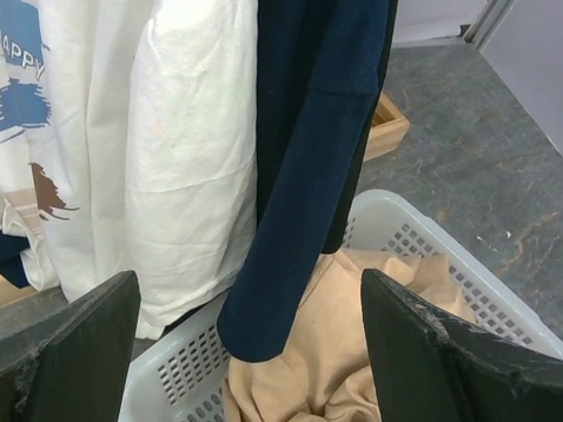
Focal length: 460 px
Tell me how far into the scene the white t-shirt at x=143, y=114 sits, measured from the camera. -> About 7.2 in from the camera.
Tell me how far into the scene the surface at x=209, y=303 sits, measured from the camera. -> About 14.9 in from the camera.
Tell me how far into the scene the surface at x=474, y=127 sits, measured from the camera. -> About 29.1 in from the camera.
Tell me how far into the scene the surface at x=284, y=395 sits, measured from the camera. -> About 13.7 in from the camera.
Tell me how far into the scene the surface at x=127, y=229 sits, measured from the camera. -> About 9.2 in from the camera.
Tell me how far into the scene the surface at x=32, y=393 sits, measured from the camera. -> About 2.9 in from the camera.
